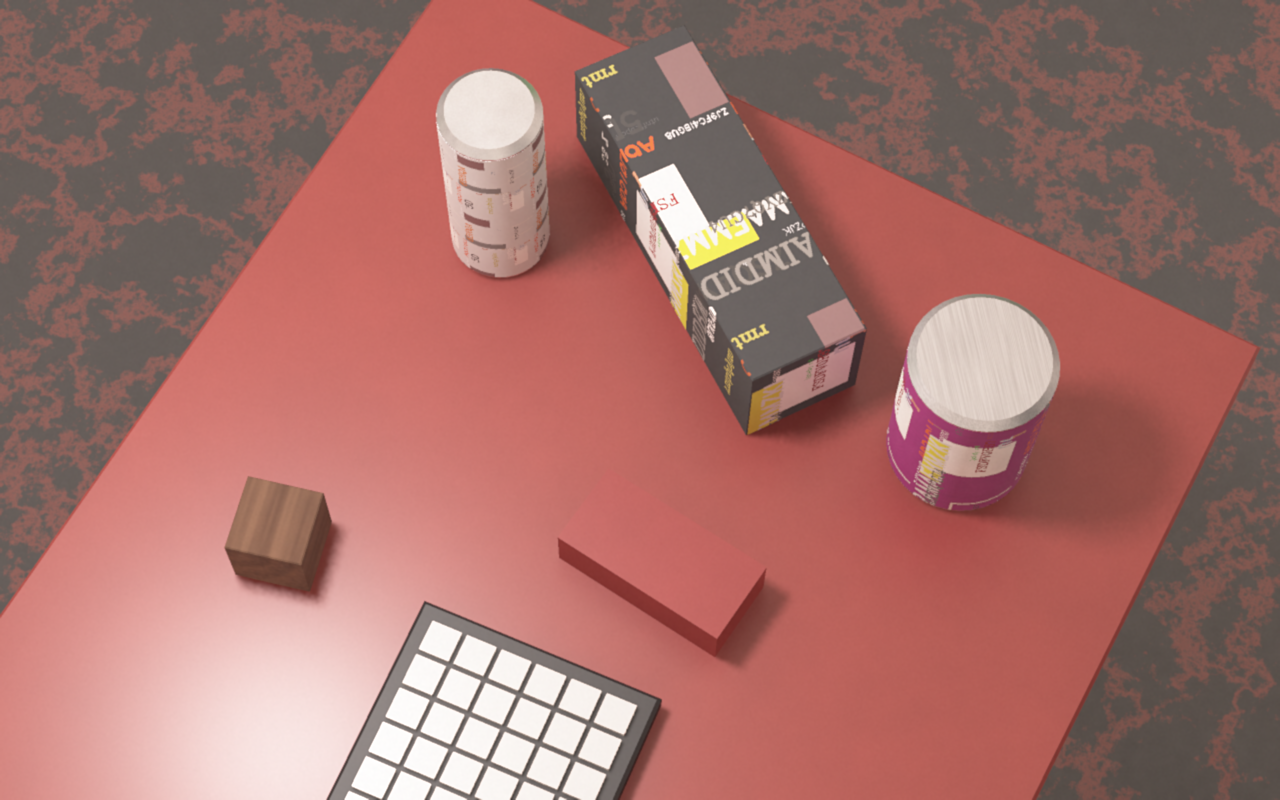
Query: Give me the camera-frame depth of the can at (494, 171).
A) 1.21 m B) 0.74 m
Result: A) 1.21 m
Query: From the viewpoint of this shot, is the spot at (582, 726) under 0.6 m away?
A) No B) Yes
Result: A) No
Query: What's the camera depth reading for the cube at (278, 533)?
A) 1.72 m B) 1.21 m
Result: B) 1.21 m
